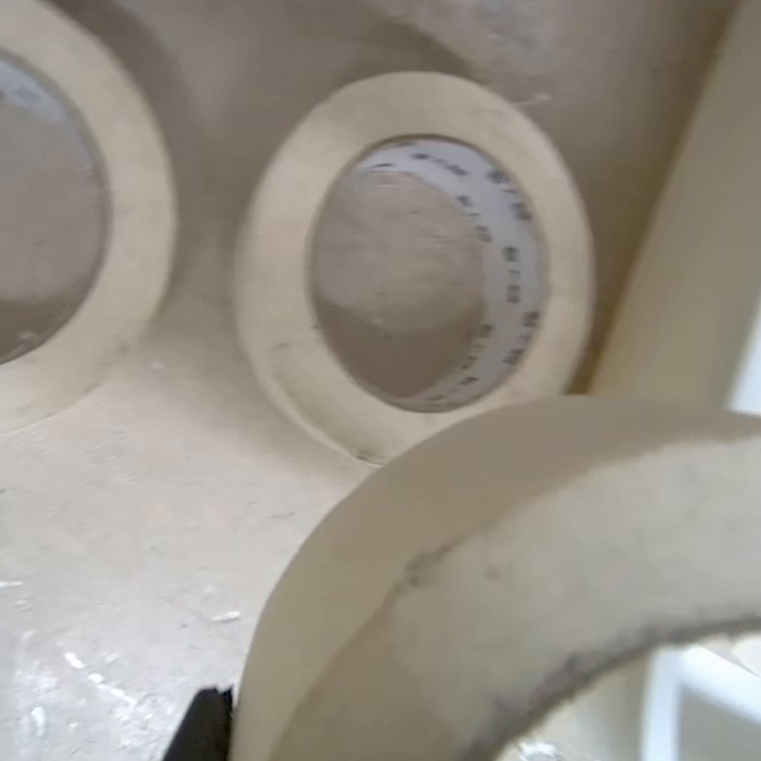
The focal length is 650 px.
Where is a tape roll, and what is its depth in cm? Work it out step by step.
Location: (426, 125)
Edge pixels: (237, 323), (576, 191)
Size in the image = sqrt((576 - 237)**2 + (323 - 191)**2) = 364 px
Actual size ~ 11.8 cm
Distance = focal length * actual size / size in the image = 650 * 11.8 / 364 = 21.1 cm
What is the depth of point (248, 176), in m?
0.222
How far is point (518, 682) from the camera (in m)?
0.060
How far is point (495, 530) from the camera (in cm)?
6.0
